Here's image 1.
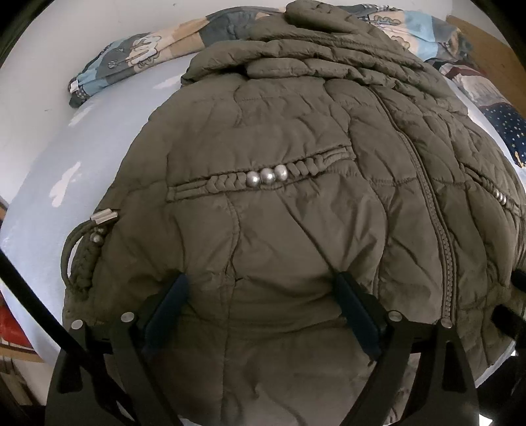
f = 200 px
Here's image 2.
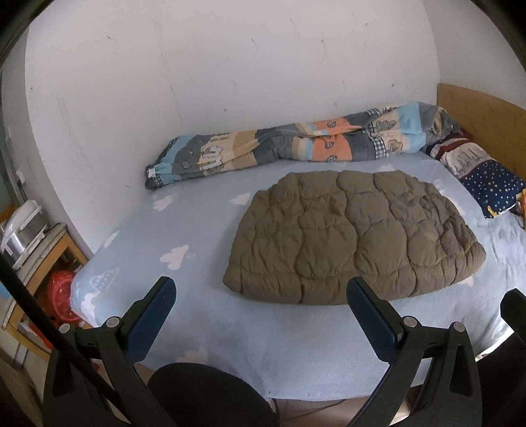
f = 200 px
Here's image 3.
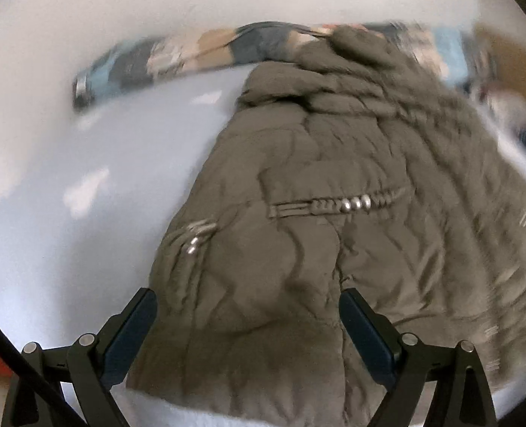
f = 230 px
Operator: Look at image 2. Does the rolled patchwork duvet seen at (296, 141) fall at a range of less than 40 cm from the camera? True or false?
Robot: false
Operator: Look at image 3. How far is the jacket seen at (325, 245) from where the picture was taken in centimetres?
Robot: 15.8 cm
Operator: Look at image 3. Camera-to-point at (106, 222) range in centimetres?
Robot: 23.2 cm
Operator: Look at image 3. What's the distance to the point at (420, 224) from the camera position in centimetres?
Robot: 15.9 cm
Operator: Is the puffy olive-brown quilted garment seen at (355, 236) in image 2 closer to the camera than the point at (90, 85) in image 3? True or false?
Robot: true
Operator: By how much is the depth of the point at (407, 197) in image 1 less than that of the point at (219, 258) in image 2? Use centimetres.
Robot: 38.5 cm
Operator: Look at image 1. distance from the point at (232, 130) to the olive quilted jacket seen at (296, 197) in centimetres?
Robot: 7.7 cm
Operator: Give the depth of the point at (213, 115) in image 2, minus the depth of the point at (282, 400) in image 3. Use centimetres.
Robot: 116.2 cm
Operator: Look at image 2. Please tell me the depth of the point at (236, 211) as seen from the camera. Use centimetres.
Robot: 65.1 cm
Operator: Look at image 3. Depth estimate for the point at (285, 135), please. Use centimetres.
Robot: 23.6 cm
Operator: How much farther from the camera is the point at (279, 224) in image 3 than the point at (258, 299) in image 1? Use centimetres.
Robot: 7.2 cm
